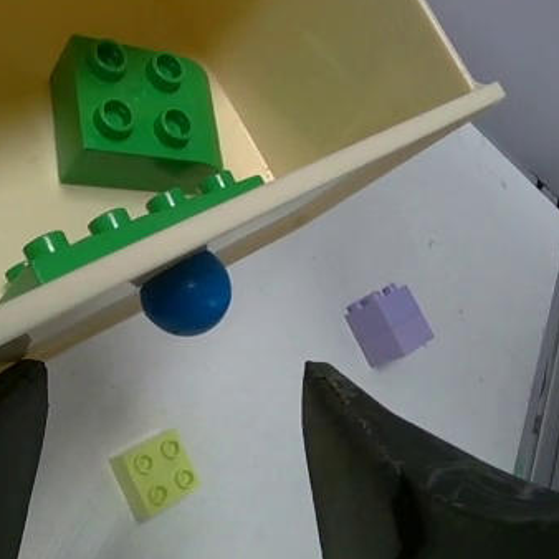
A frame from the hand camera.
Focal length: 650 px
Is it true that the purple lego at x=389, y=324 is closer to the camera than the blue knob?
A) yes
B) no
B

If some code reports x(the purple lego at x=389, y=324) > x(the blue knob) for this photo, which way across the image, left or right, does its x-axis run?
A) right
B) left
A

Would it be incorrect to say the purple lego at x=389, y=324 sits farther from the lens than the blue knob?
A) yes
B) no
B

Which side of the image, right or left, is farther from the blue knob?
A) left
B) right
B

